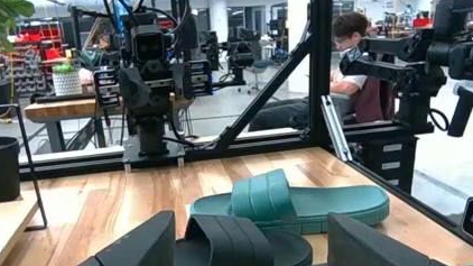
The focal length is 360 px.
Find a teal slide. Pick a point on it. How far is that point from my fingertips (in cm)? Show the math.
Where the fingertips would meet: pixel (256, 230), depth: about 11.0 cm
Teal slide: pixel (289, 209), depth: about 45.8 cm
Forward = object depth - fingertip depth = 45.8 - 11.0 = 34.8 cm
Right of the fingertips: about 7.4 cm
Down from the fingertips: about 3.4 cm
Distance = sqrt(forward^2 + right^2 + down^2) = sqrt(34.8^2 + 7.4^2 + 3.4^2) = 35.7 cm
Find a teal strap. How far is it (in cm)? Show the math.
Position in the image: (261, 203)
Edge pixels: (232, 207), (290, 192)
Size in the image = sqrt((290 - 232)^2 + (207 - 192)^2) = 60 px
Real size: about 7.6 cm
Distance from the camera = focal length * real size / size in the image = 360 * 7.6 / 60 = 45.6 cm
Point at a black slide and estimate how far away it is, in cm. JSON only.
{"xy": [226, 254], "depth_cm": 36.0}
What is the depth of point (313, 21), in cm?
74.8
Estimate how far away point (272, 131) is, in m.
0.928
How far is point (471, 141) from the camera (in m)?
3.789
